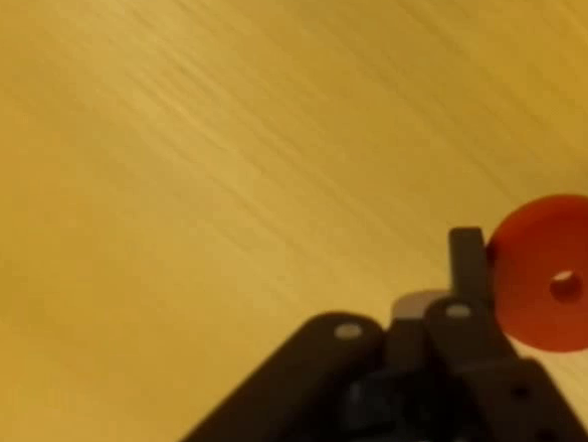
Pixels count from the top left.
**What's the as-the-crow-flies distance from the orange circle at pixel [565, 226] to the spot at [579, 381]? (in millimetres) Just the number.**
154

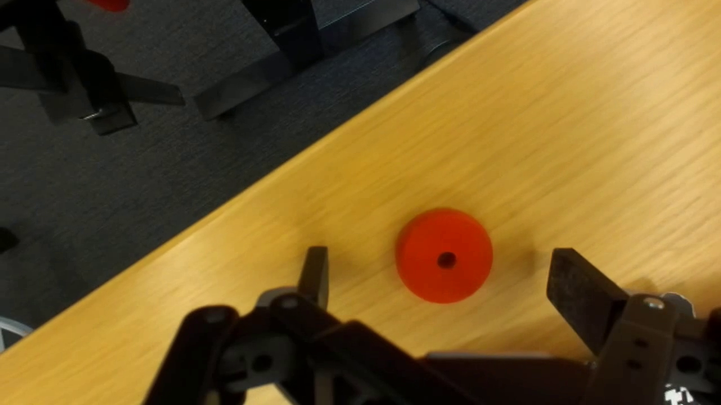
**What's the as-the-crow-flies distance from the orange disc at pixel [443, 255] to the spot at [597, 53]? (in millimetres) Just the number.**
95

